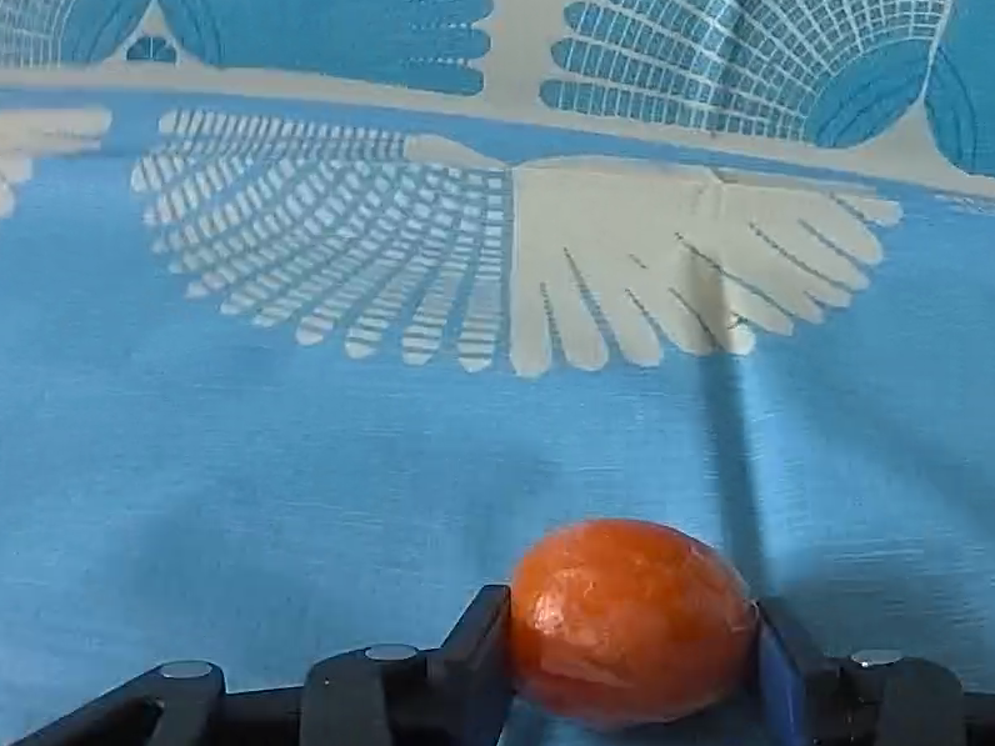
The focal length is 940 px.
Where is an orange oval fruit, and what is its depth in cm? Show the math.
Position in the image: (633, 609)
Edges: (633, 520), (633, 726)
Apparent span = 726 - 520 = 206 px
Real span ≈ 2.9 cm
Depth = focal length * real span / apparent span = 940 * 2.9 / 206 = 13.2 cm
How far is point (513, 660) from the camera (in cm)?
12.4
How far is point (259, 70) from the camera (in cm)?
30.8
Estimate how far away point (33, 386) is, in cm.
19.7
